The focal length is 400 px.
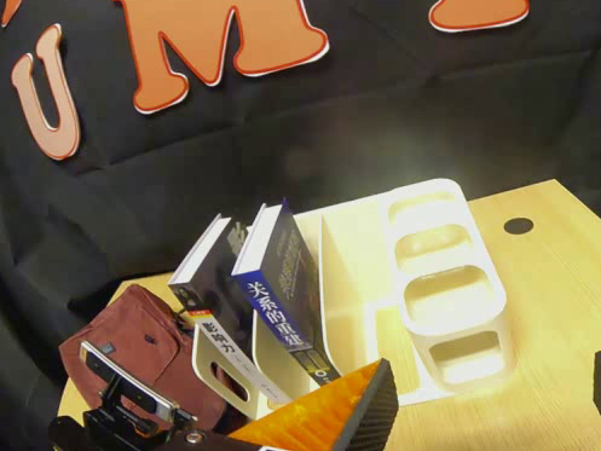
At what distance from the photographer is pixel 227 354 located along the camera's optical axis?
454 millimetres

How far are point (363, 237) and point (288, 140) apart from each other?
24.1 centimetres

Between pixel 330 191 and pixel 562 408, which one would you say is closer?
pixel 562 408

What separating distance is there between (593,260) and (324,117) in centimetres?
49.7

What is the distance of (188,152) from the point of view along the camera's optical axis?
0.691 metres

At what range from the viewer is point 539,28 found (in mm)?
453

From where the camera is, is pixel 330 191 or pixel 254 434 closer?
pixel 254 434

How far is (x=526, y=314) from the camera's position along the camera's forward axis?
17.00 inches

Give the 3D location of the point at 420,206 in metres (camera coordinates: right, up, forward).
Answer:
(0.149, 0.027, 0.467)

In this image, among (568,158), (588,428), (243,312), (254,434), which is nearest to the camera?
(254,434)

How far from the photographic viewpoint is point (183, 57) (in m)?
0.568

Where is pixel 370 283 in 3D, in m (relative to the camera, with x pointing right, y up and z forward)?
(0.101, -0.098, 0.572)

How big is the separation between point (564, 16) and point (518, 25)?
85mm

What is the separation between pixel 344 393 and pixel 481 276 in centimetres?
27.0

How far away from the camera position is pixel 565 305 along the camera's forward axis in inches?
16.11

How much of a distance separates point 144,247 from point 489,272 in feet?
2.527

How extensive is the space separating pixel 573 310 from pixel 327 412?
1.434 feet

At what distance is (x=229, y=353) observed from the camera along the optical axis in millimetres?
452

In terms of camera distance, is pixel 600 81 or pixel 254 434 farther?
pixel 600 81

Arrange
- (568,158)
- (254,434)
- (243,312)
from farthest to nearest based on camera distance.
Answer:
(568,158), (243,312), (254,434)

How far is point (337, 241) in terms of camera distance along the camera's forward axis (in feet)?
1.776

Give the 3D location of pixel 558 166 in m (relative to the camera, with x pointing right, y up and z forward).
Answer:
(0.500, 0.133, 0.633)

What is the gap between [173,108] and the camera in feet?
2.068
